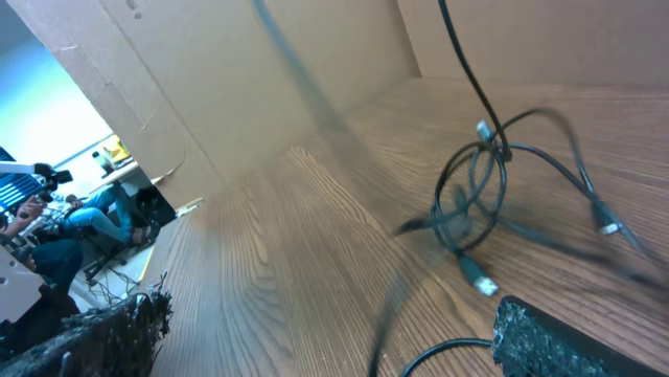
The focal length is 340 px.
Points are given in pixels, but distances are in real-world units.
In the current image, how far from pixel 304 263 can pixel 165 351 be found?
215 mm

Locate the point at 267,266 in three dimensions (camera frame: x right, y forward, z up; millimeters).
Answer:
(-95, 499, -116)

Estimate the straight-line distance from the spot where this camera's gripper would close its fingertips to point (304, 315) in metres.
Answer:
0.306

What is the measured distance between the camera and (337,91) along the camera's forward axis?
0.950 metres

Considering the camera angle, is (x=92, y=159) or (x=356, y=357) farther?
(x=92, y=159)

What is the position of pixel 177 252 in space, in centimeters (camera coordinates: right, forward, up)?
(-32.1, 70.1, -13.6)

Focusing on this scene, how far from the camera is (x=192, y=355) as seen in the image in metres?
0.411

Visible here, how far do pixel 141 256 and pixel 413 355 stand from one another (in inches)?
145.39

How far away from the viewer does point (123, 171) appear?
3474 millimetres

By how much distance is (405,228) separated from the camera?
42.2cm

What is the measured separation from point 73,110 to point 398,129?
3861 mm

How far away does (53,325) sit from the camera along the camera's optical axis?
0.328 metres

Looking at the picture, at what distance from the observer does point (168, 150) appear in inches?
33.51

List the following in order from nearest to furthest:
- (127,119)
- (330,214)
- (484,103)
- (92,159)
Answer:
(330,214), (484,103), (127,119), (92,159)

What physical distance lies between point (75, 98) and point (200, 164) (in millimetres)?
3384

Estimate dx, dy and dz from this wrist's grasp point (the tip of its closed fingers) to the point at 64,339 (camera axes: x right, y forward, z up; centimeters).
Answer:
(-5.1, -3.0, 0.6)

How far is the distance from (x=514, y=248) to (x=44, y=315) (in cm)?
45.6

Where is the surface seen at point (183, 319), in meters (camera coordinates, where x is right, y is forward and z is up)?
(-0.214, 0.487, -0.191)

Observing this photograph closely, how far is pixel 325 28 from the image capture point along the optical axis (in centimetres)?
88.7

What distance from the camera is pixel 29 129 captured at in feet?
10.790

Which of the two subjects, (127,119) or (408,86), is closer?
(127,119)

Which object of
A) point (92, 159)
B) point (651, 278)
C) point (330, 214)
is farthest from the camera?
point (92, 159)

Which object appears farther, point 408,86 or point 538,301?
point 408,86

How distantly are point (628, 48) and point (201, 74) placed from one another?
0.808 meters

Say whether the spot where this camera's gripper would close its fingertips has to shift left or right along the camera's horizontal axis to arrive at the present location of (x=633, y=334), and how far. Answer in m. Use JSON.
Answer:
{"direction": "right", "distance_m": 0.200}

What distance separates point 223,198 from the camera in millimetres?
856

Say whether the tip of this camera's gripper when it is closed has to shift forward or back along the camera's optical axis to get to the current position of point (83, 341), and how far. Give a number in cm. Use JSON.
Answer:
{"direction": "back", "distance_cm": 3.0}
